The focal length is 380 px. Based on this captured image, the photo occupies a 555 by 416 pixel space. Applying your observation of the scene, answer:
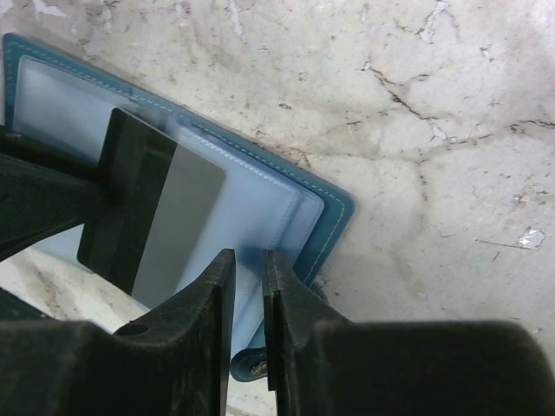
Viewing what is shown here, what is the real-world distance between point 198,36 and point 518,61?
0.11 m

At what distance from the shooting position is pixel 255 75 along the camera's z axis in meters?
0.14

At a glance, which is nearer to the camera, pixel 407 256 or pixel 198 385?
pixel 198 385

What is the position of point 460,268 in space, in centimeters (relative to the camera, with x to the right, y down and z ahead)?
(6.8, 2.2, 14.1)

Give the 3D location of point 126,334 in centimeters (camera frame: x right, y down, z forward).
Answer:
(-2.9, 2.4, 7.0)

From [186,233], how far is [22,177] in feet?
0.21

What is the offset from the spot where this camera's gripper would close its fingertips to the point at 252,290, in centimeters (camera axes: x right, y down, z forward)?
(0.0, 1.7, 1.6)

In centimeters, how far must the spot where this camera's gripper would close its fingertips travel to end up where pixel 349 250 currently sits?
4.0

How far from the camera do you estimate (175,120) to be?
0.496 ft

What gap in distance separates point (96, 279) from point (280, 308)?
155 mm

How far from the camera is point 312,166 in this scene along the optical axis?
14.5 cm

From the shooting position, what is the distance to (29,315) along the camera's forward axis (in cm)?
23.7

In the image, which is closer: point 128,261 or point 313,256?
point 313,256

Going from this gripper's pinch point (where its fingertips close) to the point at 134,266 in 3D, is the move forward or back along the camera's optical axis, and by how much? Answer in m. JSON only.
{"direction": "forward", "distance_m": 0.028}

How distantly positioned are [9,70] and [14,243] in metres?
0.09

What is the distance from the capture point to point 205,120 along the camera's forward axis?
0.495 feet

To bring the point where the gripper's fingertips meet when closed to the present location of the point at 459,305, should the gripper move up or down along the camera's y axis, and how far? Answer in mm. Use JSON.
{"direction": "down", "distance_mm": 18}

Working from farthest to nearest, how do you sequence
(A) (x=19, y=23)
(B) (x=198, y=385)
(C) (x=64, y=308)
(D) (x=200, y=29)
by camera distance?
1. (C) (x=64, y=308)
2. (A) (x=19, y=23)
3. (D) (x=200, y=29)
4. (B) (x=198, y=385)

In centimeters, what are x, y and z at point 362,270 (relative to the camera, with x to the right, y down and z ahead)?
(3.5, 2.6, 15.4)

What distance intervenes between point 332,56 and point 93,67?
10.3 centimetres

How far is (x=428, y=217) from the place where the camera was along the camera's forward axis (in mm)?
138

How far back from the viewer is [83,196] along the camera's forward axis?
0.491 ft

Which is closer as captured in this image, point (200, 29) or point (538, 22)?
point (538, 22)

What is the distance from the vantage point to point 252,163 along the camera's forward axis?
147 mm

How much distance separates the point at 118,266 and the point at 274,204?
0.289ft

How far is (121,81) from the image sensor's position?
0.15 m

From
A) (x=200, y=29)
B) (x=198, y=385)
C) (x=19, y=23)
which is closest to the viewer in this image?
(x=198, y=385)
